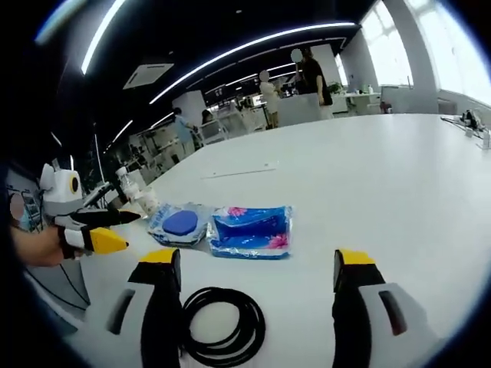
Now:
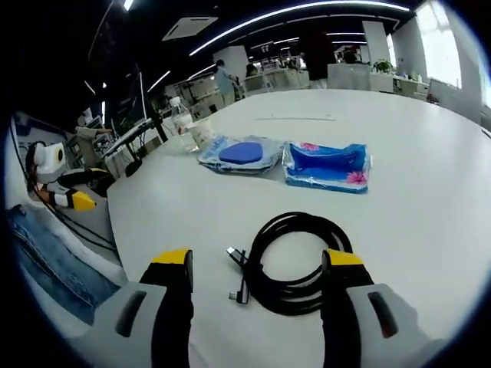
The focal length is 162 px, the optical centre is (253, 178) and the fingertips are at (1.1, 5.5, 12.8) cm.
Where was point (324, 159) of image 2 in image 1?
[246, 227]
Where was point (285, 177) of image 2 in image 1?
[211, 250]
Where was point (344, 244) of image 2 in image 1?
[258, 313]
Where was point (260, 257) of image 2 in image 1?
[189, 324]
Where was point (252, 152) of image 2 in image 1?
[188, 223]
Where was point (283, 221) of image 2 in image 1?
[201, 296]
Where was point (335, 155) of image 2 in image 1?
[255, 222]
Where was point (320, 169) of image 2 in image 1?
[244, 236]
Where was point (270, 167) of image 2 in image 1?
[197, 241]
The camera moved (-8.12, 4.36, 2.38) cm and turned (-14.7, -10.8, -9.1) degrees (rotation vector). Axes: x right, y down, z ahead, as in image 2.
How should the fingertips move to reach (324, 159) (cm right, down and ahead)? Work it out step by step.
Same point in image 1: (246, 227)
Lens distortion: too large to triangulate
Depth ≈ 23.3 cm
Right of the camera ≈ 11.0 cm
Down from the camera ≈ -3.0 cm
Offset = (right, down, depth) − fingertips = (11.0, -3.0, 23.3) − (1.1, 5.5, 12.8) = (9.9, -8.5, 10.5) cm
Between the fingers? no
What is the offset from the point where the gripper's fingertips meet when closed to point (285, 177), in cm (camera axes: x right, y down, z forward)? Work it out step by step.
Same point in image 1: (211, 250)
Lens distortion: too large to triangulate
Depth ≈ 24.4 cm
Right of the camera = (x − centre x) × depth / focal length = (285 − 253) × 24.4 / 162 = 4.8 cm
Down from the camera = (y − centre y) × depth / focal length = (177 − 178) × 24.4 / 162 = -0.2 cm
Offset = (right, down, depth) − fingertips = (4.8, -0.2, 24.4) − (1.1, 5.5, 12.8) = (3.7, -5.7, 11.6) cm
Between the fingers? no
